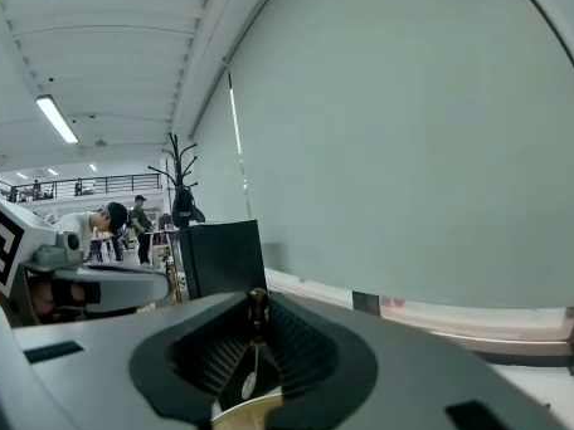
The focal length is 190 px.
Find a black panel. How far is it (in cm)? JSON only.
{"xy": [220, 258], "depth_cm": 85.0}
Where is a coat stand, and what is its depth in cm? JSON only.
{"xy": [176, 166], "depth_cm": 130.1}
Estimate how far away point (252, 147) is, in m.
1.363
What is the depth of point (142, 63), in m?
1.654
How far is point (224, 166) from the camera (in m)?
1.846
